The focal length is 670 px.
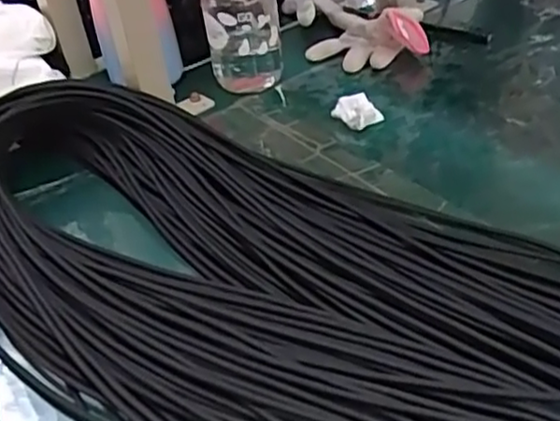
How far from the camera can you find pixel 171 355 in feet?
1.271

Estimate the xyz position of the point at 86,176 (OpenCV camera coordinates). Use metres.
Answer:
(-0.164, -0.030, 0.582)

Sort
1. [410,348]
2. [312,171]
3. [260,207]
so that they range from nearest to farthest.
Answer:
[410,348]
[260,207]
[312,171]

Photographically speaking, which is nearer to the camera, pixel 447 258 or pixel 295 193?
pixel 447 258

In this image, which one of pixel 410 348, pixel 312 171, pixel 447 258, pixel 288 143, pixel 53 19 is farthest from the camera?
pixel 53 19

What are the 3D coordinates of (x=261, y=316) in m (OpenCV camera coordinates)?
(-0.011, 0.062, 0.400)

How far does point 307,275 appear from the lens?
42.0cm

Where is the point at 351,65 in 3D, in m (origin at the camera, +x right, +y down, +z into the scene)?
(0.076, -0.153, 0.698)

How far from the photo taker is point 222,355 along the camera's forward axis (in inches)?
15.04

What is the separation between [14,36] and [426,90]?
419 mm

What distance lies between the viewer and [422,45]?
0.696 m

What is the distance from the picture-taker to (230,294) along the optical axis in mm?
423

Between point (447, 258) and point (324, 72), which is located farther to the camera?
point (324, 72)

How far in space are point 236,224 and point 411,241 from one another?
0.121m

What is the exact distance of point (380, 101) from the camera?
639mm

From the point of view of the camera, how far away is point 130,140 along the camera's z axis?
56.0 centimetres

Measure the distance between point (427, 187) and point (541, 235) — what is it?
10.0cm

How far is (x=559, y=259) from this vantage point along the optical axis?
17.17 inches

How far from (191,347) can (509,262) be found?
20.6 cm

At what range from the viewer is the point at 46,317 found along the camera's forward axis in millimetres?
434

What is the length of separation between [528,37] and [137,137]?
45.9 centimetres

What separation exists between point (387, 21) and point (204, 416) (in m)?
0.470

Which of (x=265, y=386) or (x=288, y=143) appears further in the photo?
(x=288, y=143)
